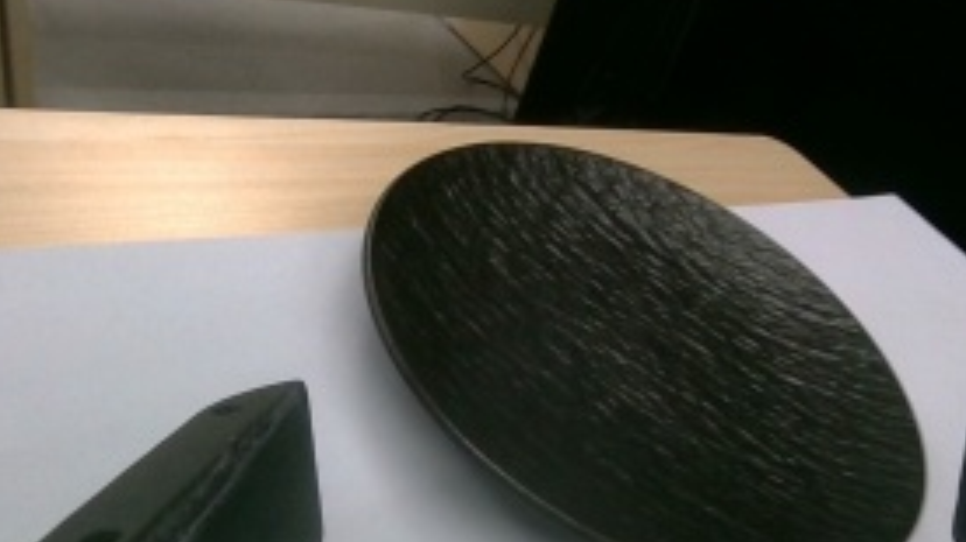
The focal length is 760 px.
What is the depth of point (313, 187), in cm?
31.3
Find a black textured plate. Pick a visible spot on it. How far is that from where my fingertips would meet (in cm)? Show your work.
Where the fingertips would meet: pixel (632, 410), depth ≈ 11.2 cm
Black textured plate: pixel (631, 354), depth ≈ 27.0 cm
Ahead = object depth − fingertip depth = 27.0 − 11.2 = 15.8 cm
Right of the fingertips ≈ 1.5 cm
Down from the fingertips ≈ -1.0 cm
Straight-line distance = √(ahead² + right² + down²) = √(15.8² + 1.5² + (-1.0)²) = 15.9 cm
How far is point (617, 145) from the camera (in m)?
0.468
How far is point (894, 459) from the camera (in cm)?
26.5
